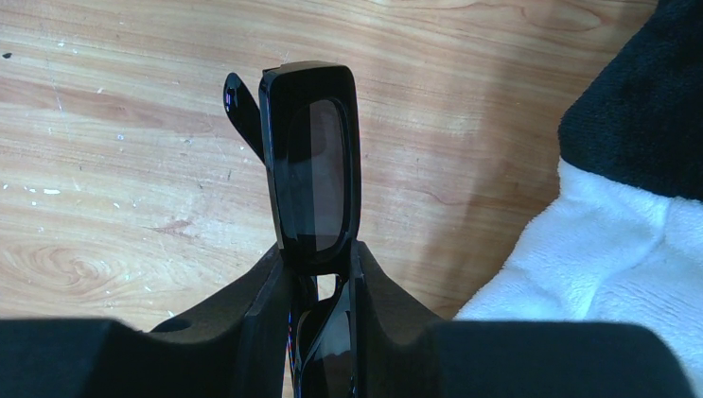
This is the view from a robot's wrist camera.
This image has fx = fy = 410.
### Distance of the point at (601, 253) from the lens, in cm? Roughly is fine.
Roughly 16cm.

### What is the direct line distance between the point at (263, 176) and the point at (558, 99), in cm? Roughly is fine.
Roughly 17cm.

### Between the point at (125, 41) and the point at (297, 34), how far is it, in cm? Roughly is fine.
Roughly 9cm.

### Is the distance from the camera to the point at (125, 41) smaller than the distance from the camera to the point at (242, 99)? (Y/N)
N.

